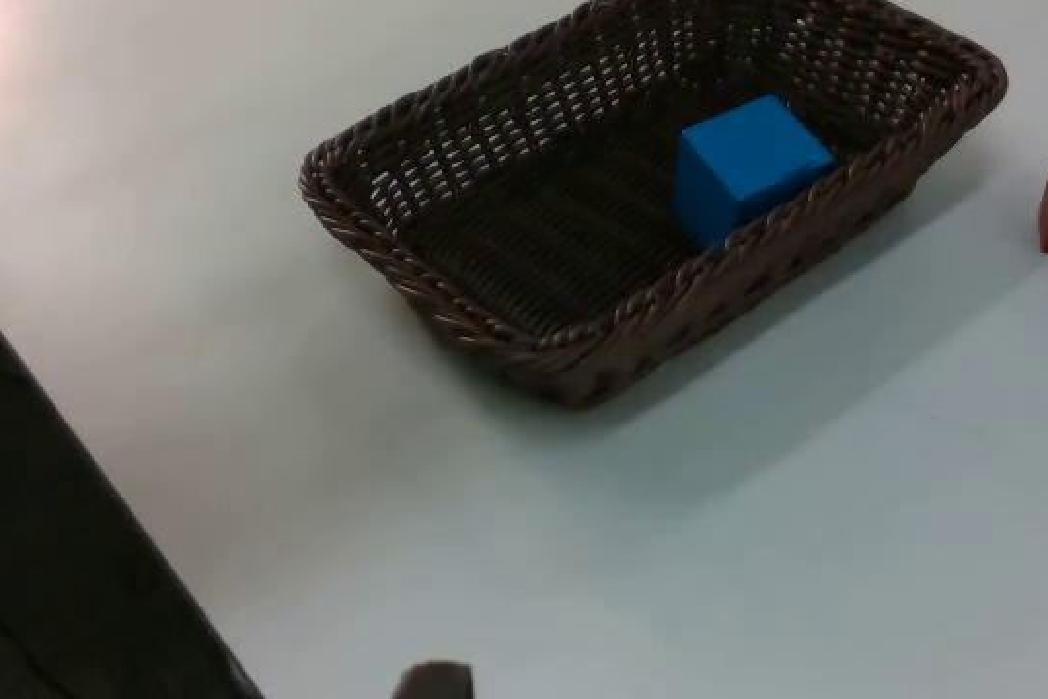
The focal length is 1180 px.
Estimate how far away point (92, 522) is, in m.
1.492
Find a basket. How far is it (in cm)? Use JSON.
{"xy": [507, 193], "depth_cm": 59.9}
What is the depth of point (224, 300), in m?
0.572
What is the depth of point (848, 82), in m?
0.605
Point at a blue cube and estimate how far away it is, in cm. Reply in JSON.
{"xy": [748, 158], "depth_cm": 51.9}
